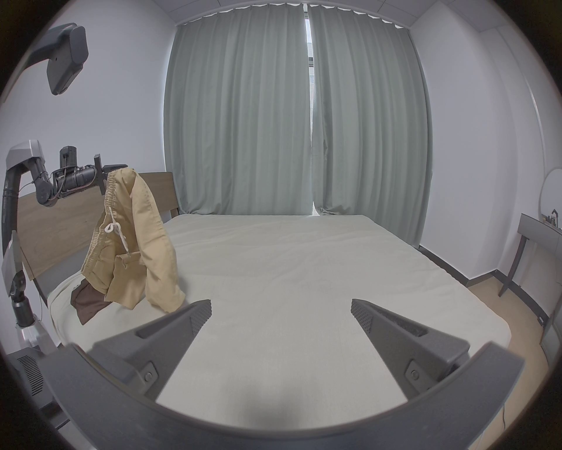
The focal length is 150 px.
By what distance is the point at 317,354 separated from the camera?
274 mm

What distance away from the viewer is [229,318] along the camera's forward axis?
1.230 ft

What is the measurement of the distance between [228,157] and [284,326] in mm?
1456

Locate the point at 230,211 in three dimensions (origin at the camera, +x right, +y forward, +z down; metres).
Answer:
(-0.512, 1.506, -0.148)

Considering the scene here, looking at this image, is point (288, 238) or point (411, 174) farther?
point (411, 174)

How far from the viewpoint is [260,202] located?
1.472 m

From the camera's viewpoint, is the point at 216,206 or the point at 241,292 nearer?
the point at 241,292

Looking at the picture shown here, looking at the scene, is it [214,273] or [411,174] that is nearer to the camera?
[214,273]

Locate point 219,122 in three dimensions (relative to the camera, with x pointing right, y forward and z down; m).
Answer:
(-0.576, 1.201, -0.973)

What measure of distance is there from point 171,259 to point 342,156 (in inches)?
56.05

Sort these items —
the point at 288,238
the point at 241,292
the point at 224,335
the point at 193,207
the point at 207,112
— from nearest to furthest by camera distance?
the point at 224,335 < the point at 241,292 < the point at 288,238 < the point at 207,112 < the point at 193,207

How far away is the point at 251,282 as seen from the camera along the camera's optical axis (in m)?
0.527

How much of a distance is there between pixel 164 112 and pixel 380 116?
2.188 metres

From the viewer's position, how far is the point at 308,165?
4.336 ft

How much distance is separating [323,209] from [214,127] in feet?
4.409

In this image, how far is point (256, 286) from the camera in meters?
0.509

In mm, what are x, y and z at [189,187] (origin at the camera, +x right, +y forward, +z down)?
(-960, 1420, -393)

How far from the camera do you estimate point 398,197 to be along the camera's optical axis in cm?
131.6

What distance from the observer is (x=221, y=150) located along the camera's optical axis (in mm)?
1289

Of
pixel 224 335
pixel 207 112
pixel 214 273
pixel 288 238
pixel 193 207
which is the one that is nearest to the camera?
pixel 224 335

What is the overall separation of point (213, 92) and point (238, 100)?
0.296m

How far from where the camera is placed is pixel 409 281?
1.529ft

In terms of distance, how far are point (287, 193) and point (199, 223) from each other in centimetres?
83.9
